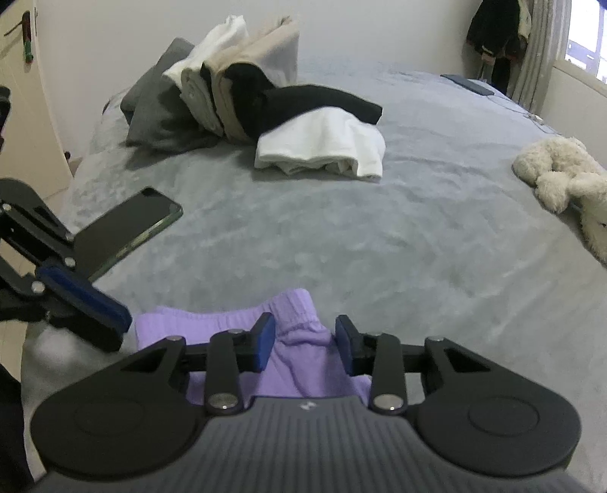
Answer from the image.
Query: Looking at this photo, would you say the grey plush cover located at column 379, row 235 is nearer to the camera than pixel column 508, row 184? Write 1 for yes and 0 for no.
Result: 1
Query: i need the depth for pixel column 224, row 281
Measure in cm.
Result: 18.8cm.
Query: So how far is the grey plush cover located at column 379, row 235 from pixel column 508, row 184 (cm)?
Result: 26.3cm.
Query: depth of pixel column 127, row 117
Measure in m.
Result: 0.340m.
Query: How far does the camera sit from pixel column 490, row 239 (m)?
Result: 0.234m.
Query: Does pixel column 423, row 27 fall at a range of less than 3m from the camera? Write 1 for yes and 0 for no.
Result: 1
